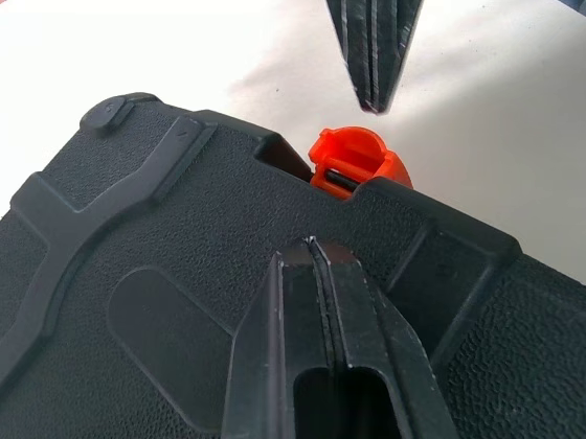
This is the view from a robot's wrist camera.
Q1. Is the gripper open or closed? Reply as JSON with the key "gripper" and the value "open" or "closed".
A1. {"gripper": "open"}

Q2. Please determine how far apart the latch at pixel (358,166) and the point at (333,154) are.
A2. Approx. 0.009 meters.

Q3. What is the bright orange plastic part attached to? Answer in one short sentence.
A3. The orange part is attached to the edge of a black textured plastic case.

Q4. How far does the point at (333,154) lie from the point of view of this shot?
A4. Approx. 0.122 meters.

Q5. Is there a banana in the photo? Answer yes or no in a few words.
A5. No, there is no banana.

Q6. What's the z-distance of the point at (412,294) from the camera?
A6. Approx. 0.092 meters.

